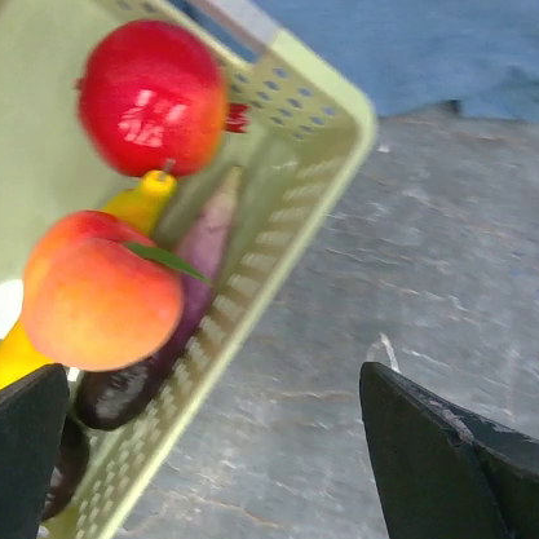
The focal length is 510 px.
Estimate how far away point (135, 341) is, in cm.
23.0
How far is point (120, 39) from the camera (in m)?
0.230
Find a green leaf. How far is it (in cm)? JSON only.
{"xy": [163, 257], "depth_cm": 23.8}
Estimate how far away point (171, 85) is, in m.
0.229
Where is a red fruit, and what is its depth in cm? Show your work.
Pixel: (151, 97)
Endpoints: (79, 99), (225, 95)
Size in pixels = sqrt((225 - 79)^2 + (99 - 95)^2) = 146 px
Real size ≈ 7.0 cm
Depth = focal length * real size / size in pixels = 510 * 7.0 / 146 = 24.5 cm
